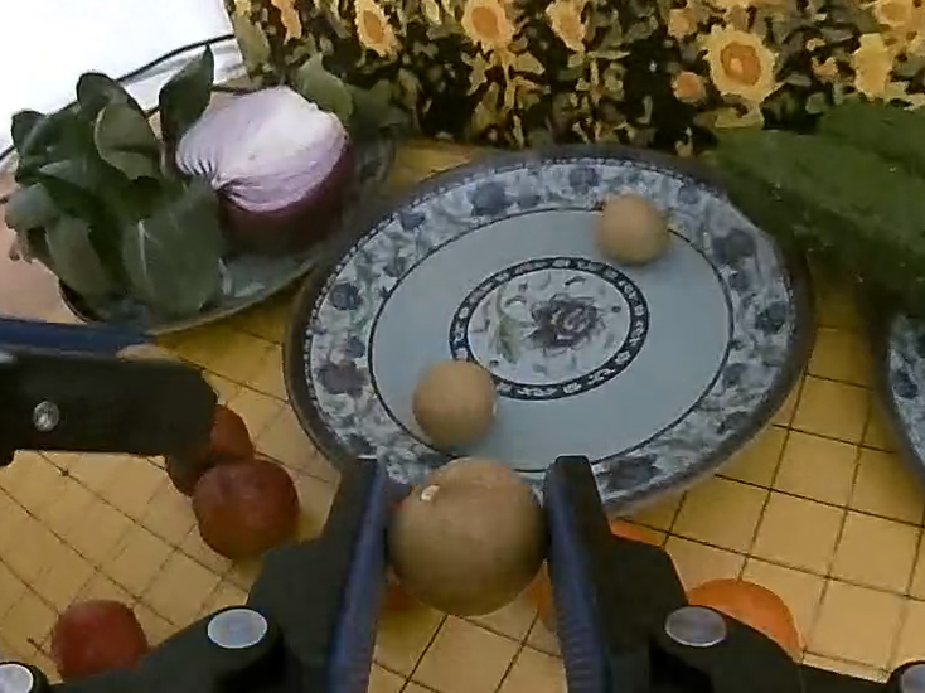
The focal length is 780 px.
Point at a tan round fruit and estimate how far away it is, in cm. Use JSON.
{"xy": [466, 541], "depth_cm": 10.6}
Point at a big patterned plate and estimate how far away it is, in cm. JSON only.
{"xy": [648, 371], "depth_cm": 23.7}
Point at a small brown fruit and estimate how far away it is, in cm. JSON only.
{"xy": [242, 502], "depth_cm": 21.1}
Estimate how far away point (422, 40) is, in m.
0.35
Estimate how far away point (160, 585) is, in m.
0.22
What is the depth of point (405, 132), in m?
0.39
